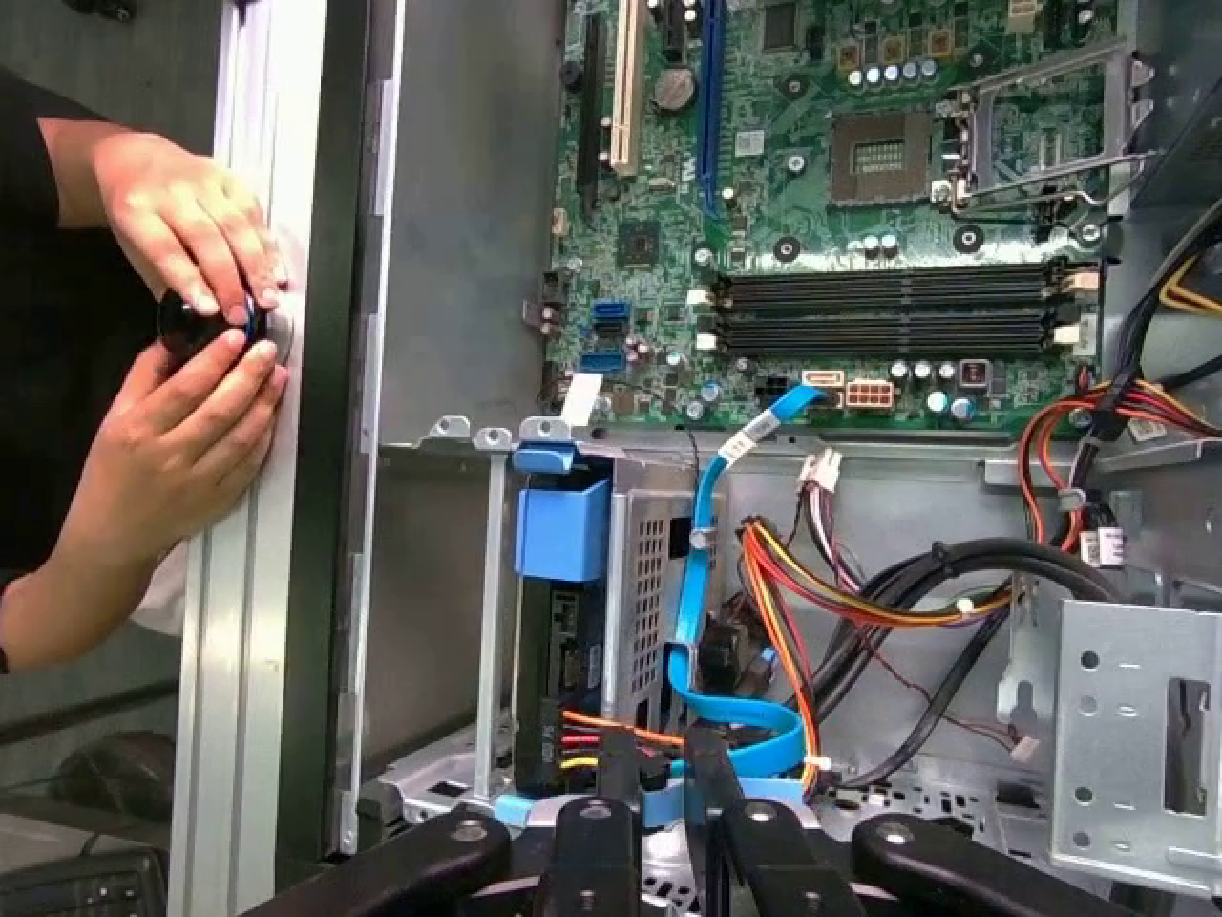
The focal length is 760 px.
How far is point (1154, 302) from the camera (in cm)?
27.6
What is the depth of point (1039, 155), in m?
0.30
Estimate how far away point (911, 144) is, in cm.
31.9
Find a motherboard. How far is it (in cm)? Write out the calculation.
Position in the image: (837, 195)
Endpoints: (554, 209), (1104, 218)
Apparent size = sqrt((1104 - 554)^2 + (218 - 209)^2) = 550 px
Actual size ≈ 24.1 cm
Distance = focal length * actual size / apparent size = 760 * 24.1 / 550 = 33.3 cm
